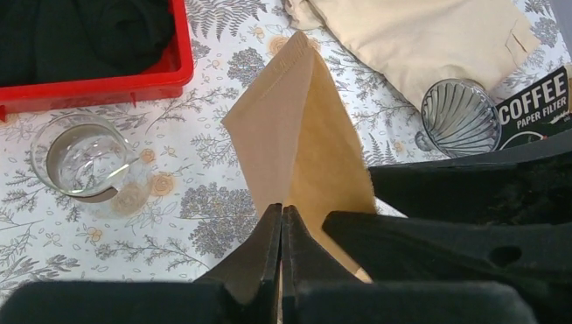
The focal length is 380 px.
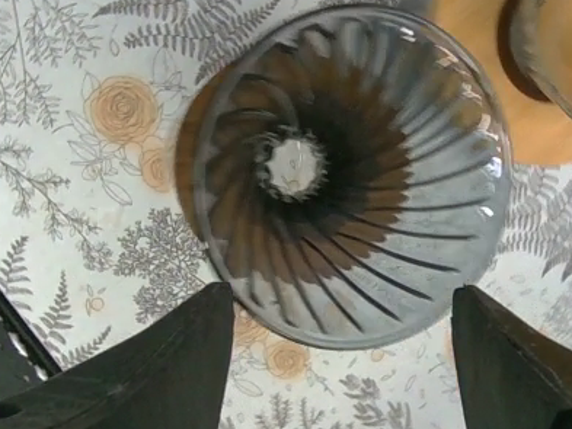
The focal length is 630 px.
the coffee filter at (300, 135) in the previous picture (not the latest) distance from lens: 0.143 m
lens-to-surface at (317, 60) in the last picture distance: 0.209 m
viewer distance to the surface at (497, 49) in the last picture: 0.275 m
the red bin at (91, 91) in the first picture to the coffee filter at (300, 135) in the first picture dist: 0.331 m
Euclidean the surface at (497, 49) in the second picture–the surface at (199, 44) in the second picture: 0.185 m
